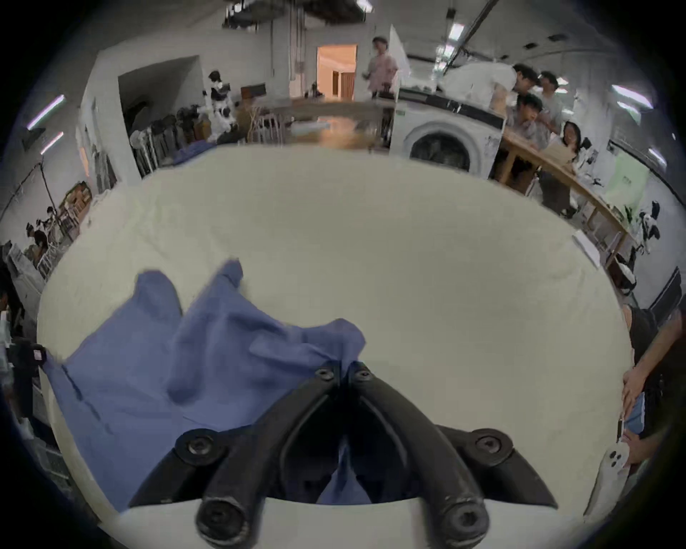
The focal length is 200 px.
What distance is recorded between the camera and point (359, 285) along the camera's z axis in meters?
0.226

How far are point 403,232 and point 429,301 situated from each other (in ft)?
0.408

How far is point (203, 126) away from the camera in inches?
113.39

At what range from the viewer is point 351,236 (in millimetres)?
283

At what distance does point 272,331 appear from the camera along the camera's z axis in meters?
0.158

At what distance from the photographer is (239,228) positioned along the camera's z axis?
0.957 feet

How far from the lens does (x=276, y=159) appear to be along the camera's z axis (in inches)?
21.15

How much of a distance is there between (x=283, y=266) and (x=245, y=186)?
292mm

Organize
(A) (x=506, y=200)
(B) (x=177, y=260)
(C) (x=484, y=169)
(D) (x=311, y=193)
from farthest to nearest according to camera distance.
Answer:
(C) (x=484, y=169)
(A) (x=506, y=200)
(D) (x=311, y=193)
(B) (x=177, y=260)

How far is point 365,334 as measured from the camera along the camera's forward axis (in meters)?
0.187

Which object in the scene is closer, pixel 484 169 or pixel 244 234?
pixel 244 234

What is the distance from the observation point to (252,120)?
3.123 m

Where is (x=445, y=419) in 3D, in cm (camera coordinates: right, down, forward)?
(8.9, 12.5, 13.2)

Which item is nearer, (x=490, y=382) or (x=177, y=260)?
(x=490, y=382)

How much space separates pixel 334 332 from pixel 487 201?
520 millimetres

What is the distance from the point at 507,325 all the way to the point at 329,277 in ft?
0.745

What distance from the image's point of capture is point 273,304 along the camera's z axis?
205 millimetres

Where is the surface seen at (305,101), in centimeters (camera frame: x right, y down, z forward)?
(-22.5, -104.4, 92.3)

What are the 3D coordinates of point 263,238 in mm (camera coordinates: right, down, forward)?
(-113, -51, 274)

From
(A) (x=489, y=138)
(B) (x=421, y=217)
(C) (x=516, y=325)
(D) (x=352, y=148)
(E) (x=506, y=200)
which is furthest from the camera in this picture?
(D) (x=352, y=148)

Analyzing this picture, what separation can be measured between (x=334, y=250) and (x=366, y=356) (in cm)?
14.1

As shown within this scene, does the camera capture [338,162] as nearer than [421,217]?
No

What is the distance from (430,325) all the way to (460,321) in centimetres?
3.8
